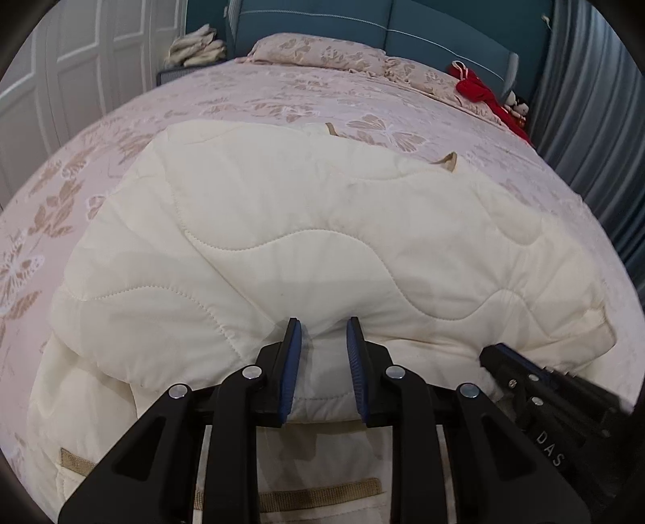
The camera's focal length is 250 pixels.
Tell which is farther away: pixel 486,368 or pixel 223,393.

Pixel 486,368.

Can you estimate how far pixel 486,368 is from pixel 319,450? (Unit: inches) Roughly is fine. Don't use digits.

Four inches.

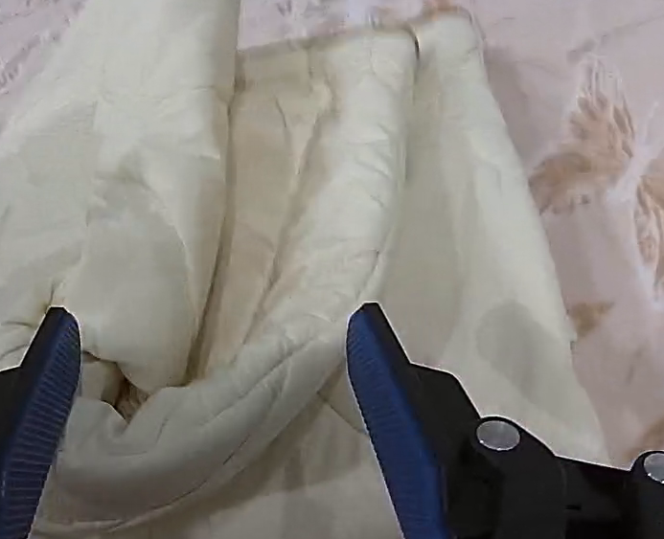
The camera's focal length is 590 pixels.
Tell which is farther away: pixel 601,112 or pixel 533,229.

Pixel 601,112.

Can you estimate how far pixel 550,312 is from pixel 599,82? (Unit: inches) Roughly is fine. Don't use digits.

Six inches.

